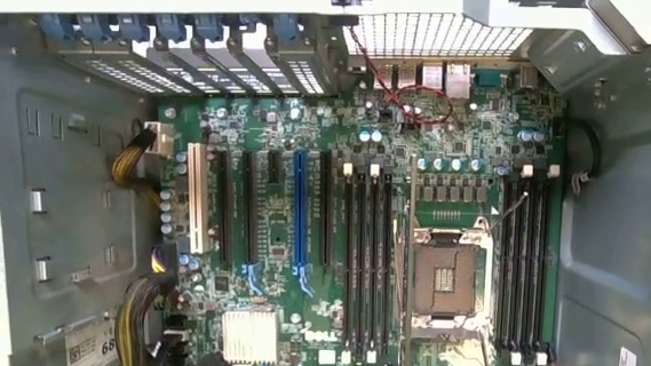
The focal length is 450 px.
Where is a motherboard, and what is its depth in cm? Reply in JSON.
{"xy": [355, 237], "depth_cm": 36.1}
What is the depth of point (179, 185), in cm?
36.2
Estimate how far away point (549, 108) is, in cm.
34.7
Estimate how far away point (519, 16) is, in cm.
21.3
